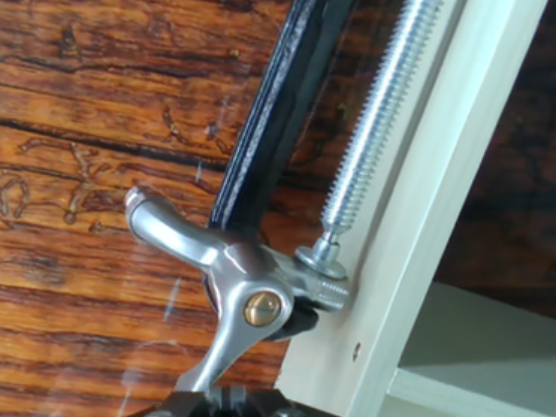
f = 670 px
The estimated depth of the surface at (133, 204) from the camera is 29.9 centimetres.
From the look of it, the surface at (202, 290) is 43.8 centimetres from the camera.
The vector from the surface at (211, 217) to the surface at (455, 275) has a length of 16.3 centimetres.
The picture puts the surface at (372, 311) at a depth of 27.9 centimetres.
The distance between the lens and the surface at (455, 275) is 43.9 centimetres.
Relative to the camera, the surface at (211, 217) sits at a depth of 39.3 centimetres.
